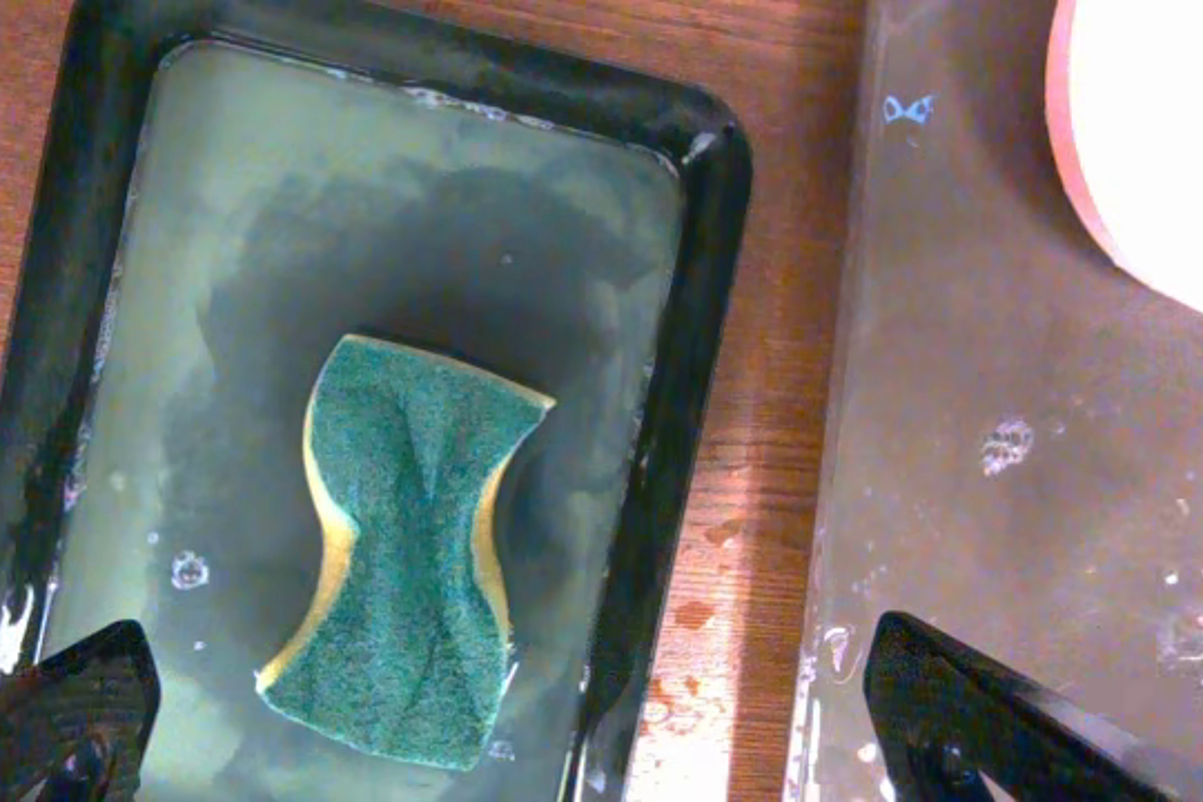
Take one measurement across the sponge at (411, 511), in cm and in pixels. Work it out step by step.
True size ≈ 11.5 cm
Edge pixels: (367, 752), (440, 357)
Size in pixels = sqrt((440 - 367)^2 + (752 - 357)^2) = 402 px
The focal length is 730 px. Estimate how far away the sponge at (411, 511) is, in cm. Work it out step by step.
Depth = focal length * true size / size in pixels = 730 * 11.5 / 402 = 20.9 cm
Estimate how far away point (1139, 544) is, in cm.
27.1
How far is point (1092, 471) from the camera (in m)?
0.268
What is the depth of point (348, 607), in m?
0.207
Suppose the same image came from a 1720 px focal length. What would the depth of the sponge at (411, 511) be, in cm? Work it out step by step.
Depth = focal length * true size / size in pixels = 1720 * 11.5 / 402 = 49.2 cm
